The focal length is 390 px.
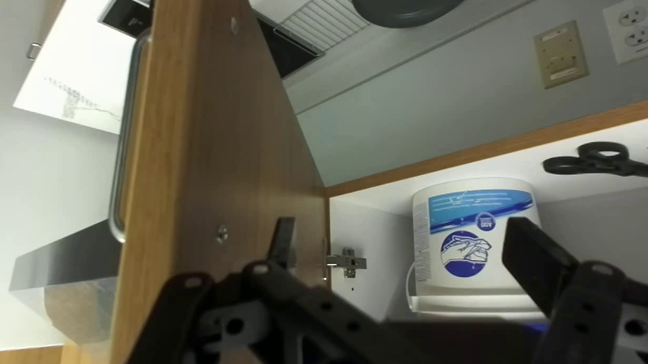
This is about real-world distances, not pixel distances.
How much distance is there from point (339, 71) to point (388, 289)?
2.417ft

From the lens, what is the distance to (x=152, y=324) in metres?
0.09

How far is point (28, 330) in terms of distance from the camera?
4.504ft

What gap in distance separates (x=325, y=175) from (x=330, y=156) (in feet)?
0.19

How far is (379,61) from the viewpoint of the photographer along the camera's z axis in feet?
3.44

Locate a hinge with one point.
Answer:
[347, 262]

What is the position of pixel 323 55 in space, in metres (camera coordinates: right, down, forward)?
(-0.002, -0.375, 1.141)

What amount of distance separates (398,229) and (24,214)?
1494 millimetres

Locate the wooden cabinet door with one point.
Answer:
[246, 150]

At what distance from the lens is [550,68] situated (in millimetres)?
733

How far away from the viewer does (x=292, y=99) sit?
1301 mm

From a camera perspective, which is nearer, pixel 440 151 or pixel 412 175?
pixel 412 175

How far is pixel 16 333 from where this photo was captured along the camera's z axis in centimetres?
134.6

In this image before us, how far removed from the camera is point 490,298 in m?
0.44

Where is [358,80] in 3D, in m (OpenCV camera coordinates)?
(0.098, -0.286, 1.094)

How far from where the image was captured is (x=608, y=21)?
2.223 ft

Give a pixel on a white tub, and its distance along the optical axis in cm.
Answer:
(473, 235), 46.4 cm

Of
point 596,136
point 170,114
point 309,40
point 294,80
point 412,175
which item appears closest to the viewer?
point 170,114

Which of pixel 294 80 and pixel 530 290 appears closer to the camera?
pixel 530 290

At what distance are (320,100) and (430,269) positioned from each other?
809 mm
